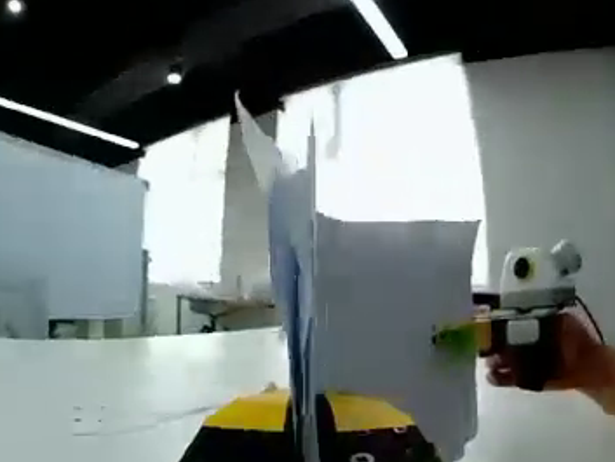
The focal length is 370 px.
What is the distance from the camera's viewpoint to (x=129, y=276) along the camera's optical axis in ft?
4.57

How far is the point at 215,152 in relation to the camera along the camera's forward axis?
382.0 centimetres

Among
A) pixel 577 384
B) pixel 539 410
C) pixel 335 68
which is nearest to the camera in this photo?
pixel 577 384

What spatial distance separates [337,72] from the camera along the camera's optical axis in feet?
10.41

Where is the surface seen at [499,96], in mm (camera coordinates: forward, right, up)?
(2383, 1460, 1006)

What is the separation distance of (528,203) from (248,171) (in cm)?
247.7

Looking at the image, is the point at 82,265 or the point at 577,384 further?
the point at 82,265

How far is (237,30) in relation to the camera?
8.493ft

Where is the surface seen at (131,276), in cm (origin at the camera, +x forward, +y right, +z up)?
(140.5, -73.4, -19.3)

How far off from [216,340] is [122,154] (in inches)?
184.18

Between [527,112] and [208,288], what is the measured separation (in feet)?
10.02

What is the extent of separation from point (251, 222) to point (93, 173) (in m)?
2.13

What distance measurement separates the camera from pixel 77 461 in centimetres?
25.7

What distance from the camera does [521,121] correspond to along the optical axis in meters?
2.27

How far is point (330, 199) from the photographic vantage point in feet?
9.78

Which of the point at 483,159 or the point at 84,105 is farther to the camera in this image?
the point at 84,105

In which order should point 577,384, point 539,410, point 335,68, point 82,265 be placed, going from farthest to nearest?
point 335,68 > point 82,265 > point 539,410 > point 577,384

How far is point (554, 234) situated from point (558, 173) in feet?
1.41

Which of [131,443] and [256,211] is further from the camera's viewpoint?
[256,211]

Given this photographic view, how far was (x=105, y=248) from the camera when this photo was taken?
1284 millimetres

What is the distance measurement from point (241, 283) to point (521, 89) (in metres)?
2.64

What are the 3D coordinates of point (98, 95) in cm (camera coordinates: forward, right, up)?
(330.9, -226.0, 145.6)

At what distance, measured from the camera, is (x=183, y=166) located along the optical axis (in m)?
4.06
